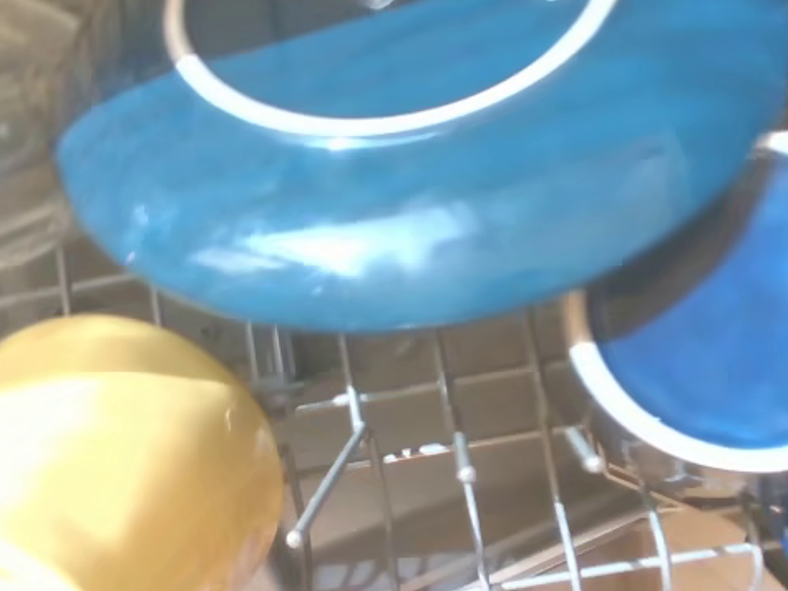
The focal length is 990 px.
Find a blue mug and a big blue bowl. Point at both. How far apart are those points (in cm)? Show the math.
Blue mug: pixel (757, 337), depth: about 24.1 cm
Big blue bowl: pixel (410, 165), depth: about 23.1 cm
Offset across the image: about 9.3 cm
Depth offset = 24.1 - 23.1 = 1.0 cm
Total distance = sqrt(offset across the image^2 + depth offset^2) = sqrt(9.3^2 + 1.0^2) = 9.4 cm
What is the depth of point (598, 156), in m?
0.227
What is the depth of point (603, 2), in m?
0.249
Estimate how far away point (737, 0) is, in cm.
25.1
